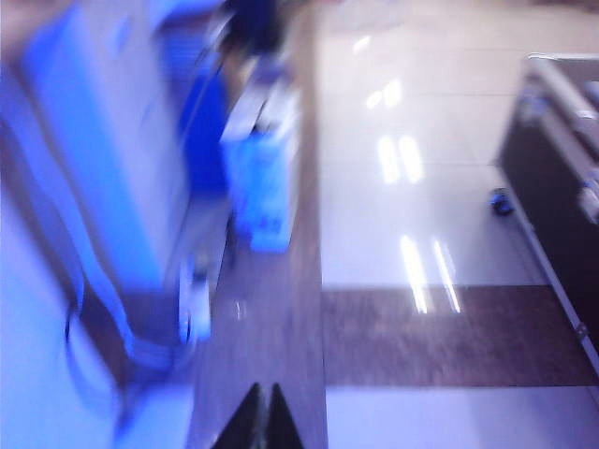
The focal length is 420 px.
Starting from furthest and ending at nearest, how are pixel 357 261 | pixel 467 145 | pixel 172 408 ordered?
pixel 467 145
pixel 357 261
pixel 172 408

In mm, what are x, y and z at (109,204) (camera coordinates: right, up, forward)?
(-468, 45, 1021)

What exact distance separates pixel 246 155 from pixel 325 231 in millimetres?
443

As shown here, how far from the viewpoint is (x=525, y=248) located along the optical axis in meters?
1.37

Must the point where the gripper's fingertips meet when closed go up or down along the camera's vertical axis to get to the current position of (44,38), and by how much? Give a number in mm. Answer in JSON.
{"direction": "up", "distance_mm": 340}

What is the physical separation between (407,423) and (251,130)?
0.79m

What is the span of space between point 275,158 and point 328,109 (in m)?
1.10

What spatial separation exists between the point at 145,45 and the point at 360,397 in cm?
102.0

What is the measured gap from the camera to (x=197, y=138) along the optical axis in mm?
1398

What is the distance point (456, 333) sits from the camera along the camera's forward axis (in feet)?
3.71

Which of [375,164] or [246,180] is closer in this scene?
[246,180]

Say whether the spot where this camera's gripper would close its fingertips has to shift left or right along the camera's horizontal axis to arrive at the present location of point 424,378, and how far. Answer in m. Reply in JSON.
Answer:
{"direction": "right", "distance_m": 0.298}

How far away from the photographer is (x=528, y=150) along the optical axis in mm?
1247

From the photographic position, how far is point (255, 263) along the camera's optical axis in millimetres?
1325

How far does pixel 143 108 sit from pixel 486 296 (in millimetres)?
1072

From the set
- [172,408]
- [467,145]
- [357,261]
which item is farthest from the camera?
[467,145]

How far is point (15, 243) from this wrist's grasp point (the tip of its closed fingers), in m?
0.67

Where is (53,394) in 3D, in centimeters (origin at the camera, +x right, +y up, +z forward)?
(-42.5, -29.0, 72.2)

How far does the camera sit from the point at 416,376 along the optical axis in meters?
1.04

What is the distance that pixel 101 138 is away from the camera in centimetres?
89.6

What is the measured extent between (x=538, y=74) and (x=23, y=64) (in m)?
1.23

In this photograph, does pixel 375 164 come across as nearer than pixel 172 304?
No

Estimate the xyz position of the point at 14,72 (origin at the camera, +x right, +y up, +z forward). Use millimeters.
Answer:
(-437, 227, 640)

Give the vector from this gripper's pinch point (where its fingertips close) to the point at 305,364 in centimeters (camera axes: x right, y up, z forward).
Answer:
(1.1, -31.5, 96.6)

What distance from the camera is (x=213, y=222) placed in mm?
1463

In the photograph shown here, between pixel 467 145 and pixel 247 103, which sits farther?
pixel 467 145

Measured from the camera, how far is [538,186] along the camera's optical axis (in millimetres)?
1189
